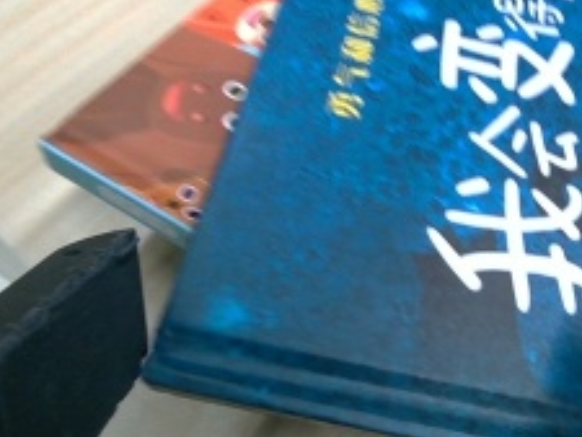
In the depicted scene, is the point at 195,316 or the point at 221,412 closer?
the point at 195,316

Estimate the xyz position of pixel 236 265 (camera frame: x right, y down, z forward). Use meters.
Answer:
(-0.009, 0.008, 0.093)

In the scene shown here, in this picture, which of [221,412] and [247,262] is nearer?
[247,262]

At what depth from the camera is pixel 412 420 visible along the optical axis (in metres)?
0.093

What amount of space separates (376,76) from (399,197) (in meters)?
0.035

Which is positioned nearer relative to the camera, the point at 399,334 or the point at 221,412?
the point at 399,334

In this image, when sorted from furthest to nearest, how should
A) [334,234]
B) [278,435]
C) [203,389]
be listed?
1. [278,435]
2. [334,234]
3. [203,389]

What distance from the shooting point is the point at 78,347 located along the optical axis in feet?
0.236

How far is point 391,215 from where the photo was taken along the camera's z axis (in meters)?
0.111

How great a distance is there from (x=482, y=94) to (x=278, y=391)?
0.280 ft

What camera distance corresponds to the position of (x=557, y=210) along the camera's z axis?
113 mm

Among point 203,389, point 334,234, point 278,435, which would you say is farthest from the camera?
point 278,435

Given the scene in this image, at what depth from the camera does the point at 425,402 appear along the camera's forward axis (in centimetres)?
9.3

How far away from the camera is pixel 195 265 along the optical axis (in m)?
0.093

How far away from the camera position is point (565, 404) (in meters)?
0.093

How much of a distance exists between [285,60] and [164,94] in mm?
29

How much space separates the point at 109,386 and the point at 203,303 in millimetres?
18

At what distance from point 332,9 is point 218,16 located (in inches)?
1.20

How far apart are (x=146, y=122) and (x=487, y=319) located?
0.084 meters

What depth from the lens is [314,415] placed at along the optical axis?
0.090 meters

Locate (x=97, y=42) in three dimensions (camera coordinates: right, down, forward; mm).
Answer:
(-65, -60, 198)

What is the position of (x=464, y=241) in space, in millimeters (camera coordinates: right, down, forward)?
(34, 5, 108)

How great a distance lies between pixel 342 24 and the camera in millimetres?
138
